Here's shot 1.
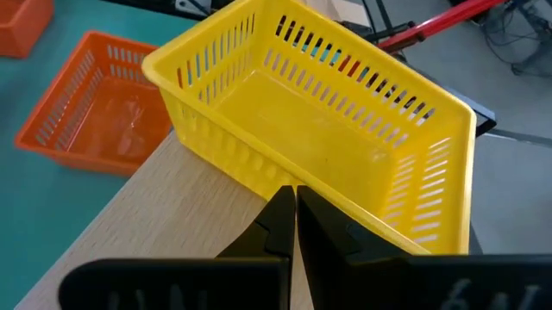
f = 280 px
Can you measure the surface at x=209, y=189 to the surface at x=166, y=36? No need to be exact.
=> 32 cm
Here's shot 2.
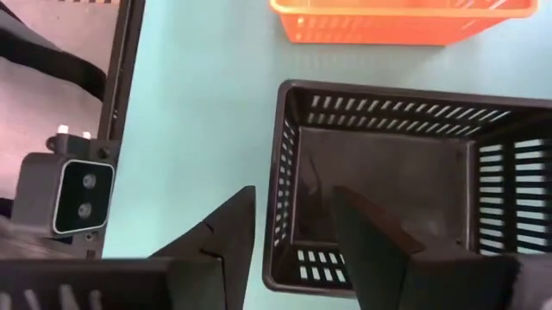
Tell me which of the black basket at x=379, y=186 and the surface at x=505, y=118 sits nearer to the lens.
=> the surface at x=505, y=118
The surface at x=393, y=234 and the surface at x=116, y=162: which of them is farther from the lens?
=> the surface at x=116, y=162
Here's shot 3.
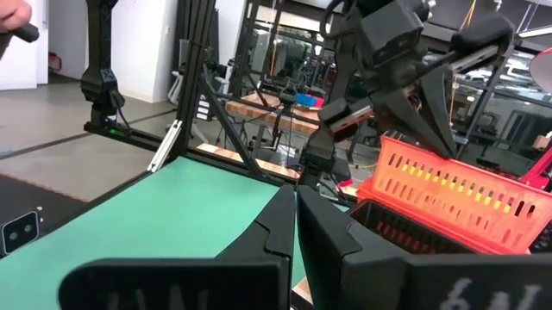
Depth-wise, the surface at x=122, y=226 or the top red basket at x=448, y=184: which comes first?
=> the top red basket at x=448, y=184
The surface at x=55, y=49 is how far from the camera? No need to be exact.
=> 410 cm
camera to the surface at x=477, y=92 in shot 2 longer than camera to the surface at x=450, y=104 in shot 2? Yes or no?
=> yes
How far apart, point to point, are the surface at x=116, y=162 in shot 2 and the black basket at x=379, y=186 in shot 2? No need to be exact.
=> 19 cm
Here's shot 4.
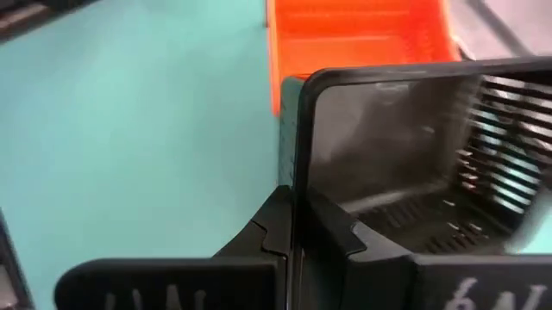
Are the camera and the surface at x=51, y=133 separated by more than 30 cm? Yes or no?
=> yes
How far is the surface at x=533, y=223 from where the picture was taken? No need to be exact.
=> 16 cm
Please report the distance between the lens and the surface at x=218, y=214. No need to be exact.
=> 41 cm
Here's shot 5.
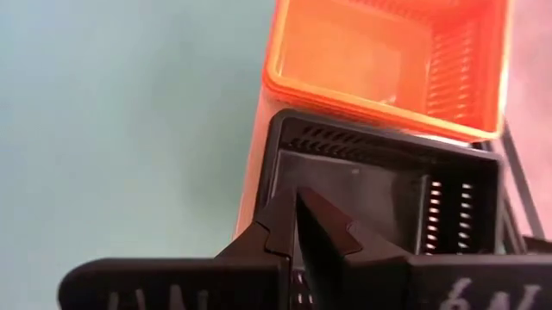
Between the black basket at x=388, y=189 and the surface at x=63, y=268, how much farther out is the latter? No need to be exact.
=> 7 cm
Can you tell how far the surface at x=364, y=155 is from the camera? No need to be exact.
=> 21 cm
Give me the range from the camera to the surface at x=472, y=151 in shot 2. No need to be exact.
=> 20 cm
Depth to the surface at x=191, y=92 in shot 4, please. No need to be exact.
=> 45 cm
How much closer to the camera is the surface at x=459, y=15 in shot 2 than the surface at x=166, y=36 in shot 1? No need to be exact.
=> 23 cm
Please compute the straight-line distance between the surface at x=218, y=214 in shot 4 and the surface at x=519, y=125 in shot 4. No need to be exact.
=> 35 cm
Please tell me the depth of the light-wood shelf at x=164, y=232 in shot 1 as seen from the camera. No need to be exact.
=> 14 cm
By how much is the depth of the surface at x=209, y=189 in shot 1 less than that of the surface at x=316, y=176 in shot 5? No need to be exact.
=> 7 cm
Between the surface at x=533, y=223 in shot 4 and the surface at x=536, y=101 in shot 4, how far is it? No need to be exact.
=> 7 cm
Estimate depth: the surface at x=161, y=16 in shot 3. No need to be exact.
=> 371 cm
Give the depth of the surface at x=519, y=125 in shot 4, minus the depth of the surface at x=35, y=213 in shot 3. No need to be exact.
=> -20 cm
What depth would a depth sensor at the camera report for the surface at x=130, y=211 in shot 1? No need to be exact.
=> 14 cm
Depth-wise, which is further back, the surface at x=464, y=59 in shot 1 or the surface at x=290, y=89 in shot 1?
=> the surface at x=464, y=59 in shot 1
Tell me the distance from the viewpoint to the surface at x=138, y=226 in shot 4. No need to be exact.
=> 40 cm
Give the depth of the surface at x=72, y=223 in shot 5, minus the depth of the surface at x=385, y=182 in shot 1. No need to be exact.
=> 11 cm
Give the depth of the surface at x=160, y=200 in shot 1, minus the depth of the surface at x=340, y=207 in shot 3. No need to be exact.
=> -56 cm
